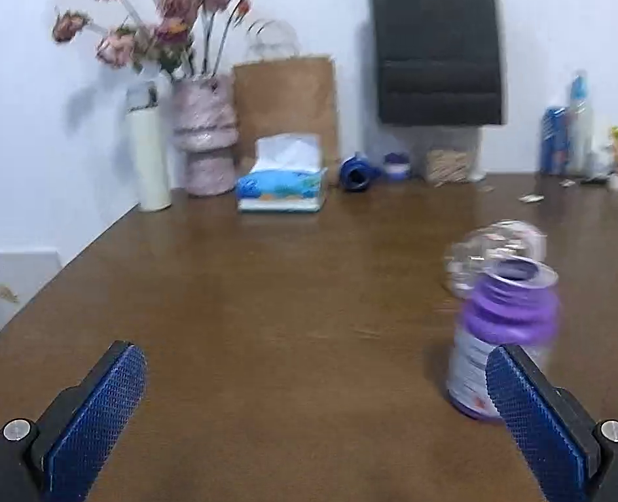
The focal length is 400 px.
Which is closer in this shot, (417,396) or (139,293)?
(417,396)

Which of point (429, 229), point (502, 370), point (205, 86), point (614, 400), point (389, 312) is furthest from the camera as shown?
point (205, 86)

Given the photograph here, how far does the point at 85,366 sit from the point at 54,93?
30.92 inches

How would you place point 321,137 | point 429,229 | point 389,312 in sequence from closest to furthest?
point 389,312
point 429,229
point 321,137

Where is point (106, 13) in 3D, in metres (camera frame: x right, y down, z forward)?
(-0.455, -0.519, 0.700)

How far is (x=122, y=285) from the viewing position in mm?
432

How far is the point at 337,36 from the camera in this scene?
0.735m

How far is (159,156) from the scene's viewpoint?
0.671 metres

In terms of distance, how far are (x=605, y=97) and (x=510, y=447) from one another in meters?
0.976

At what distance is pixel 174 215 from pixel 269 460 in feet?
1.708

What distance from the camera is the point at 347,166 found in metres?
0.715

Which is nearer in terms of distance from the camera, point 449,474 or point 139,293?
point 449,474

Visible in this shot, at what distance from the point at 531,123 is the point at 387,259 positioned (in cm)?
62.0

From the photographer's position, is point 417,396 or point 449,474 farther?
point 417,396

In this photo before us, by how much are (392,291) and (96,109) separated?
0.780 meters

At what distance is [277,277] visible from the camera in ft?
1.440

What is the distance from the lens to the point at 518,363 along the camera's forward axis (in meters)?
0.092

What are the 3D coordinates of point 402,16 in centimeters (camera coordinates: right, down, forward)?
(16.8, -42.2, 62.7)

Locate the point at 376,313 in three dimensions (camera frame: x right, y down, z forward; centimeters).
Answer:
(6.1, 5.8, 36.3)

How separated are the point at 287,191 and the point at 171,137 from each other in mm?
331

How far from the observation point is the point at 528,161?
842mm

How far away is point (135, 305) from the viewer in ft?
1.278

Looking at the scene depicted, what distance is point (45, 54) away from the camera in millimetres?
729
